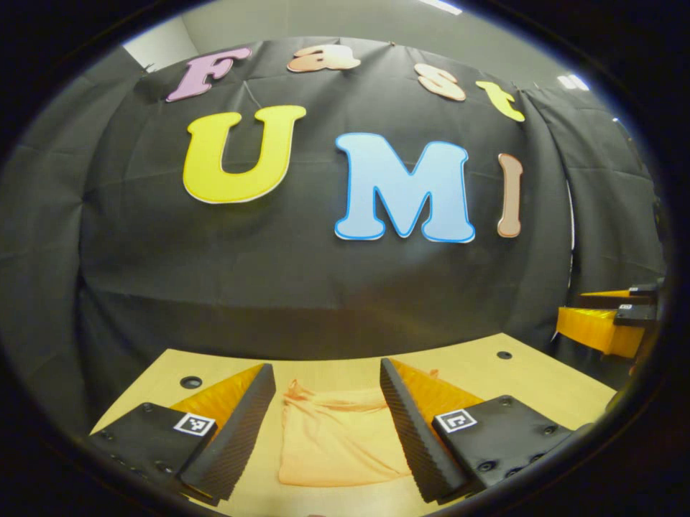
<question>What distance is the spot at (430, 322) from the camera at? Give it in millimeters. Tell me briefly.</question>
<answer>Estimated at 624mm.</answer>
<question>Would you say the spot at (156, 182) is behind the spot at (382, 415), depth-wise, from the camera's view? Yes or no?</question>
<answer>Yes</answer>
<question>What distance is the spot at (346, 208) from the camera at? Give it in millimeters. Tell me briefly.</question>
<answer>582mm or so.</answer>
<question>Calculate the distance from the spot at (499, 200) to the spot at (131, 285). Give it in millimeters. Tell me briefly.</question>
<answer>Looks like 1219mm.</answer>
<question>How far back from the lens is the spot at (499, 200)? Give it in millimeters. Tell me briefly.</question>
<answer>I'd say 623mm.</answer>
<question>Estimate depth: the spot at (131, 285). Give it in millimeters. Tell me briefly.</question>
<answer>Depth: 472mm.</answer>
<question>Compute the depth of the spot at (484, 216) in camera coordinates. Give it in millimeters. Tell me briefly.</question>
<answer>I'd estimate 617mm.</answer>
